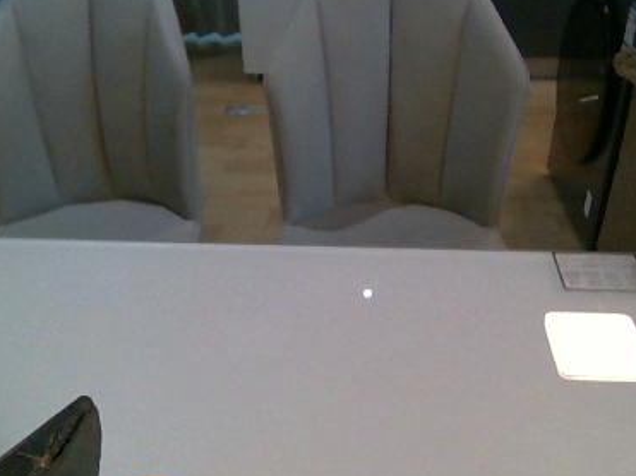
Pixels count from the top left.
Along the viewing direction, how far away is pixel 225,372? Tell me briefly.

About 24.7 inches.

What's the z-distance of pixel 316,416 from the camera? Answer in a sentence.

Its depth is about 22.6 inches.

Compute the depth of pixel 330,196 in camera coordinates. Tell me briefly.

Maybe 50.9 inches.

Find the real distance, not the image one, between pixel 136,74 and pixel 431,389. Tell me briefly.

About 34.7 inches apart.

